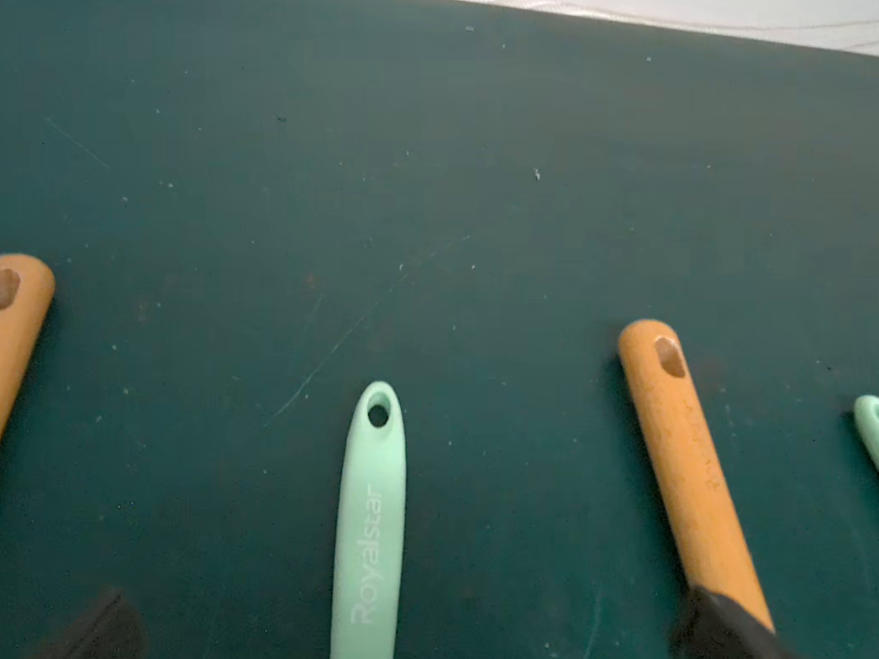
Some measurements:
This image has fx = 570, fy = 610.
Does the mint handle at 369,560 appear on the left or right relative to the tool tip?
Left.
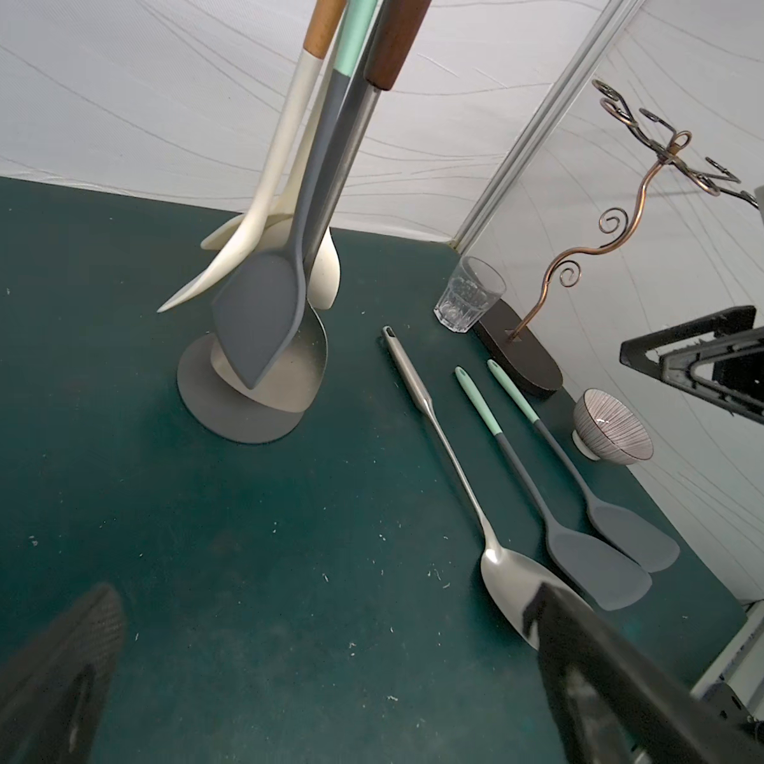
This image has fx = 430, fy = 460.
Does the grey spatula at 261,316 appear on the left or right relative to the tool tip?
Left.
